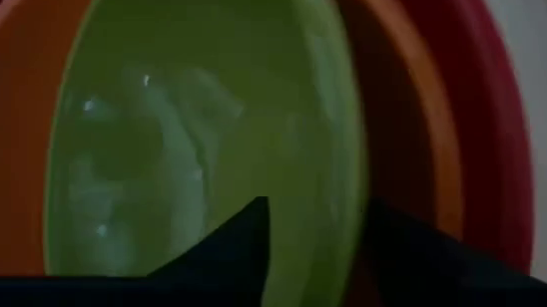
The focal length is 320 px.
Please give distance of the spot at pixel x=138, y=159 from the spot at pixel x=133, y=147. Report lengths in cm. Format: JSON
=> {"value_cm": 0.7}
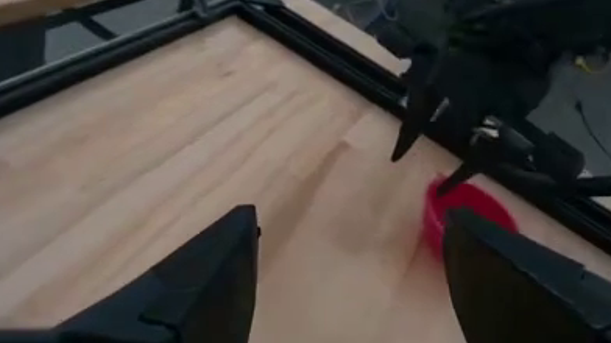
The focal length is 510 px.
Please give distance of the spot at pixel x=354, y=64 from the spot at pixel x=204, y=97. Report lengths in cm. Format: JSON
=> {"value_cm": 26.0}
